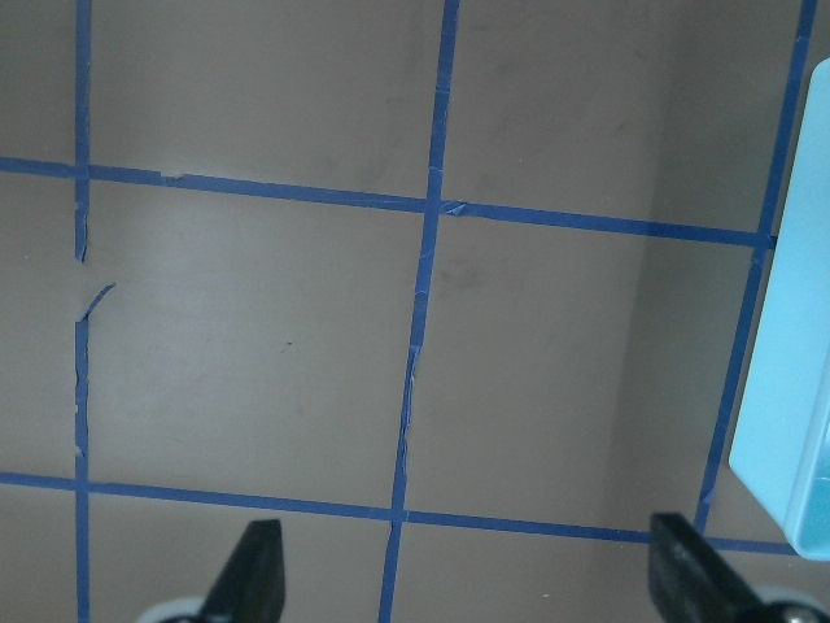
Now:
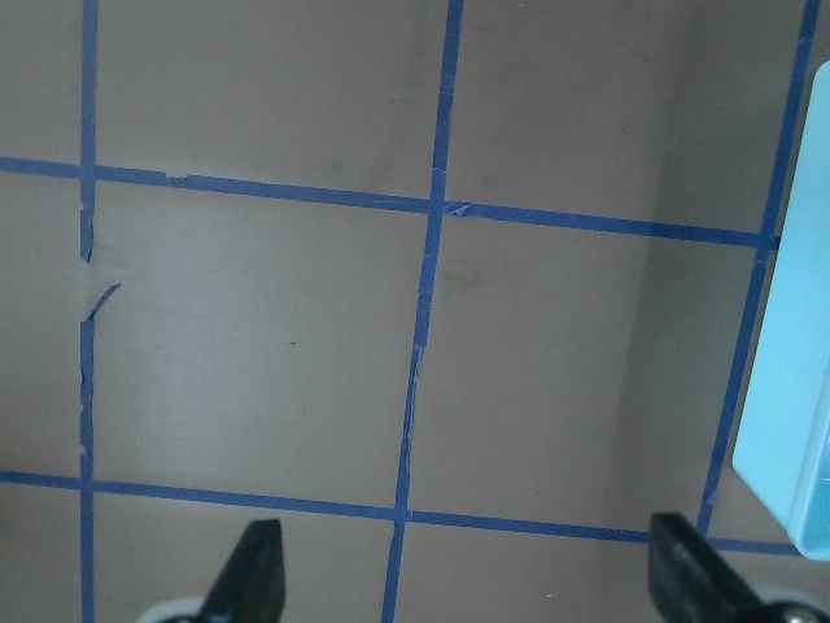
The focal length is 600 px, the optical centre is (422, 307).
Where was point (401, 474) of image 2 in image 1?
[398, 474]
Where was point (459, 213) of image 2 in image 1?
[456, 212]
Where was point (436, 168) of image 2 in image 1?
[432, 167]
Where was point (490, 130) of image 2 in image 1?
[487, 129]
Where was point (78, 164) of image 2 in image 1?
[72, 164]
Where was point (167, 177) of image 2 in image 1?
[162, 176]
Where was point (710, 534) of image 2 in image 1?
[707, 533]
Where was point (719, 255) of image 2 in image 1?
[716, 254]
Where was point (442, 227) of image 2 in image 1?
[439, 227]
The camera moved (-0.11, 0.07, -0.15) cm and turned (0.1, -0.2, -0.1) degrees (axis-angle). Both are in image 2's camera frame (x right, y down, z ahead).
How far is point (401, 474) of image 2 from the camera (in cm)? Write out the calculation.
In image 1: (398, 474)
Lens distortion: small
Corrected for the turn = (398, 474) rotated by (-0.1, 0.2, 0.1) degrees = (400, 475)
Parallax in x = 400 − 401 = -1 px, too small to triangulate
Estimated depth ≈ 46.6 cm
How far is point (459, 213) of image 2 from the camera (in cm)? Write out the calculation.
In image 1: (456, 212)
Lens distortion: small
Corrected for the turn = (456, 212) rotated by (-0.1, 0.2, 0.1) degrees = (458, 213)
Parallax in x = 458 − 459 = -1 px, too small to triangulate
Estimated depth ≈ 42.6 cm
